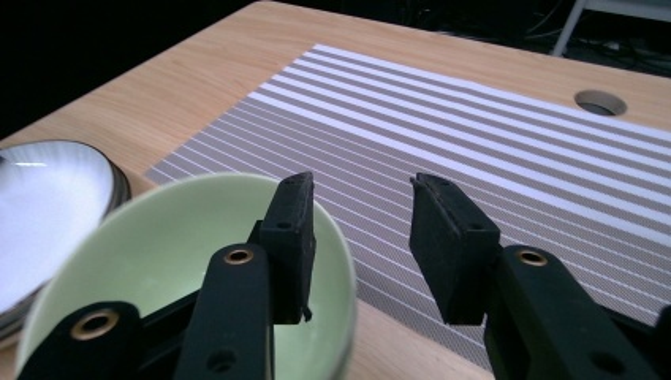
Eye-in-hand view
For this image, is the camera closer to the striped mat at (475, 135) or not, when compared with the green bowl at (173, 262)? Answer yes or no.
=> no
the spot at (606, 197) vs the spot at (246, 48), which is further away
=> It's the spot at (246, 48).
the depth at the spot at (184, 320) in cm?
=> The depth is 7 centimeters.
Report the depth value at the spot at (331, 64). Answer in cm.
=> I'd say 45 centimeters.
Please tell me whether the spot at (125, 114) or the spot at (553, 284) is farther from the camera.
=> The spot at (125, 114) lies farther out.
Depth estimate for the spot at (659, 262), please. Answer in cm.
=> Maybe 24 centimeters.
How far do you reckon the spot at (553, 284) is from the green bowl at (173, 262) in cm?
=> Somewhere around 20 centimeters.
Any idea how far the striped mat at (475, 135) is from the spot at (606, 197) in cm?
=> About 12 centimeters apart.
